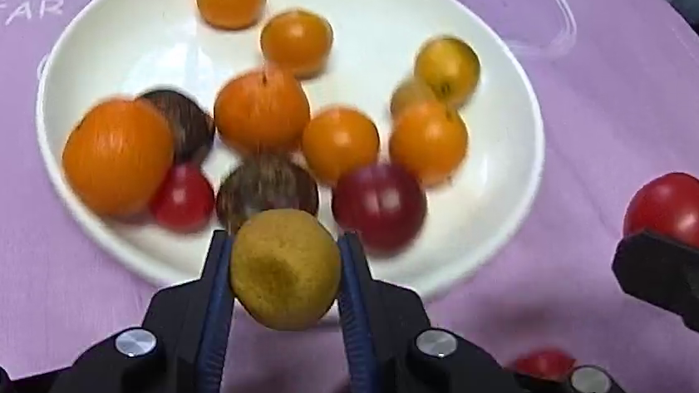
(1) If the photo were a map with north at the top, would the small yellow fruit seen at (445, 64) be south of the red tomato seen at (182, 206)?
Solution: no
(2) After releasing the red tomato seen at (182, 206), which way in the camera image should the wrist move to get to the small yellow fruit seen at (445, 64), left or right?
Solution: right
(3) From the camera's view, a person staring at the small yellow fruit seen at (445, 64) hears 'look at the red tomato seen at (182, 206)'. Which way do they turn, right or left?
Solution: left
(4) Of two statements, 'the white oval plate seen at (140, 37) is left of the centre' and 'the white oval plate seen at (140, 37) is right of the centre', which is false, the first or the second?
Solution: the second
